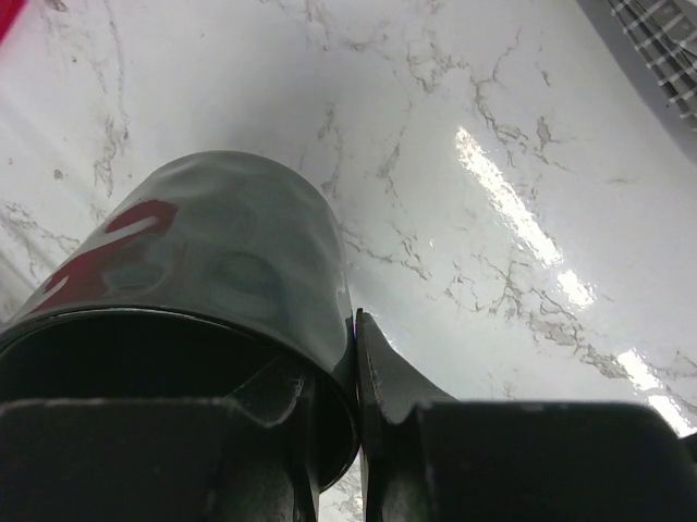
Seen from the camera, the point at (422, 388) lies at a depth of 8.2 cm.
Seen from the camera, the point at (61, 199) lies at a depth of 22.6 cm.
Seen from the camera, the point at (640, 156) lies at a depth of 17.6 cm.
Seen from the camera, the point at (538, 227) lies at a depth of 19.2 cm.
